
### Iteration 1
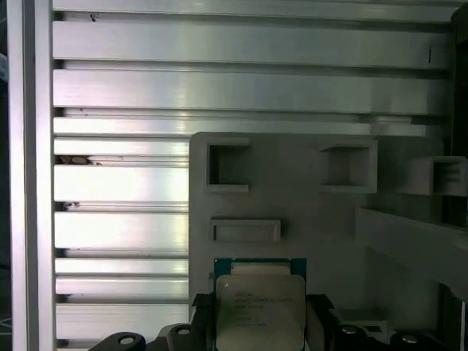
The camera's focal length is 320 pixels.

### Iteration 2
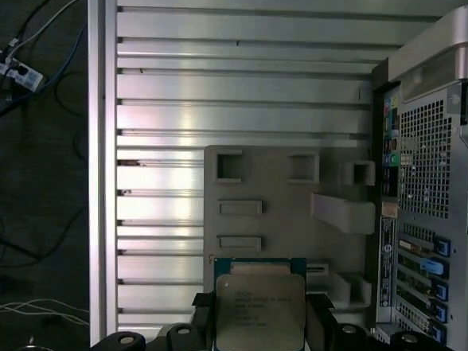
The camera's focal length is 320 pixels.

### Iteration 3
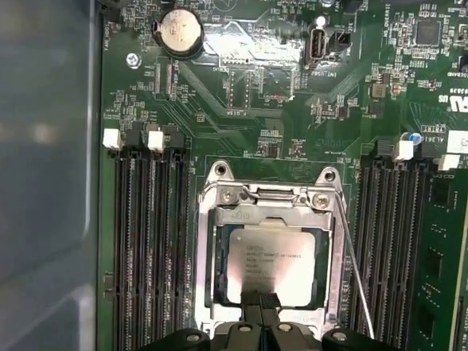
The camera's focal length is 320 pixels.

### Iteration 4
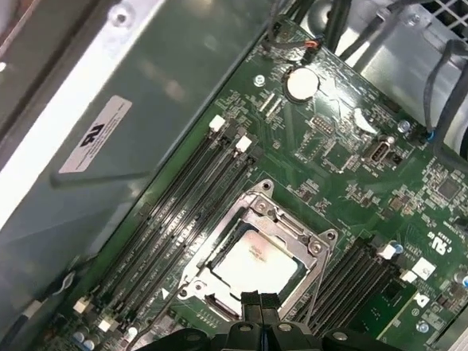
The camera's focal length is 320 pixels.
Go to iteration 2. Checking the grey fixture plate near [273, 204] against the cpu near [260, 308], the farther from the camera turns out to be the grey fixture plate.
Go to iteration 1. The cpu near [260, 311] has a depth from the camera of 141 millimeters.
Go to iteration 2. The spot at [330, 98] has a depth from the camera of 416 millimeters.
